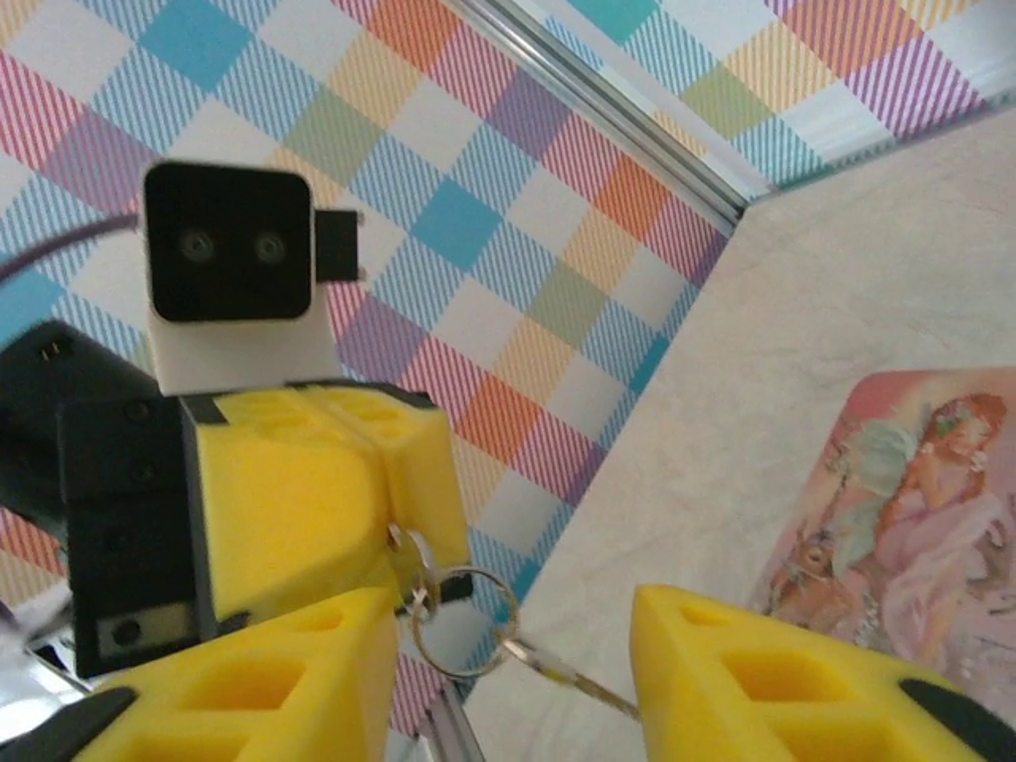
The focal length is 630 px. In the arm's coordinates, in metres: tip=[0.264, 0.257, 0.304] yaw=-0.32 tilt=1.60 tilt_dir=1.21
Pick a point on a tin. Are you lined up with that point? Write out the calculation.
Tin: at (913, 524)
Spot straight below the gripper: below the image
Error right in the image ≈ 0.032 m
Error up in the image ≈ 0.157 m
Image right, in the arm's axes = (cos(yaw), sin(yaw)) = (cos(-0.32), sin(-0.32)) = (0.949, -0.315)
Image up, in the arm's axes = (-sin(yaw), cos(yaw)) = (0.315, 0.949)
Move = error right × image right + error up × image up = 0.032 × (0.949, -0.315) + 0.157 × (0.315, 0.949) = (0.080, 0.139) m
Target = tip + move = (0.264, 0.257) + (0.080, 0.139) = (0.344, 0.396) m
Length of the move = √(0.080² + 0.139²) = 0.160 m
Lined up (within 0.02 m)? 0.160 ≥ 0.02, so no
